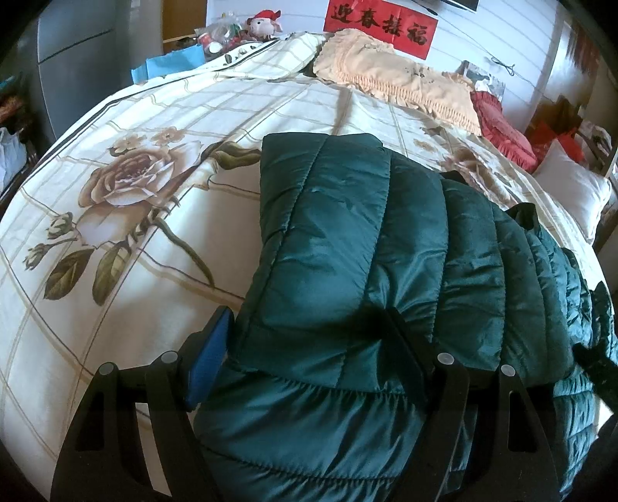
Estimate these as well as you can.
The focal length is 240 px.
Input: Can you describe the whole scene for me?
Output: A dark green padded jacket lies on a bed with a cream cover printed with large brown flowers, and black gripper arms reach in from the bottom. Farther back are a peach fringed item, some red fabric and a pale pillow. Behind the bed is a white wall with a red sign.
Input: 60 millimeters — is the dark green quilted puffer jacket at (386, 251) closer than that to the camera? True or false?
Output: False.
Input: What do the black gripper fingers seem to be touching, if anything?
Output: They appear to be touching the dark green quilted jacket.
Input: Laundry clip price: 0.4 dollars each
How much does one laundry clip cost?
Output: One laundry clip costs 0.4 dollars.
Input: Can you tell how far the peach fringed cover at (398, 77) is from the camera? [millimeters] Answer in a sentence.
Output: From the look of it, the peach fringed cover at (398, 77) is 611 millimeters from the camera.
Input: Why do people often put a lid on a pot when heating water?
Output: A lid keeps heat in, so the water boils sooner.
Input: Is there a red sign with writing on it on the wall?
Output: Yes, a red sign with writing hangs on the white wall at the back.
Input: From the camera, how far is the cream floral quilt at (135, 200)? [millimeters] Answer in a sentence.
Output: The cream floral quilt at (135, 200) lies at roughly 182 millimeters from the camera.
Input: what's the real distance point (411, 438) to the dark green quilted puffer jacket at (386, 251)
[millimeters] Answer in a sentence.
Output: Going straight from point (411, 438) to the dark green quilted puffer jacket at (386, 251) covers 94 millimeters.
